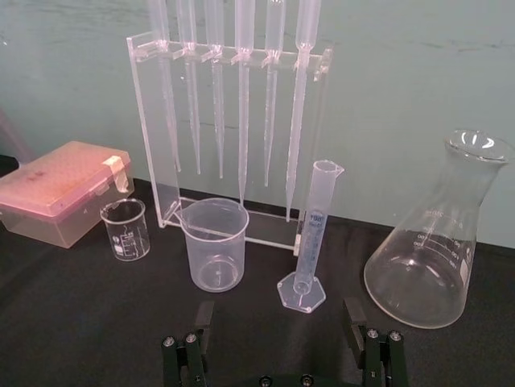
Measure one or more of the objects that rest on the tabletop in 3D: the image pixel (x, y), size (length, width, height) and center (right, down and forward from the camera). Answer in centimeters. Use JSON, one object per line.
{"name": "clear plastic beaker", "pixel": [214, 229], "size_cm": [5.4, 4.8, 6.5], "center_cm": [-3.6, 4.8, 28.0]}

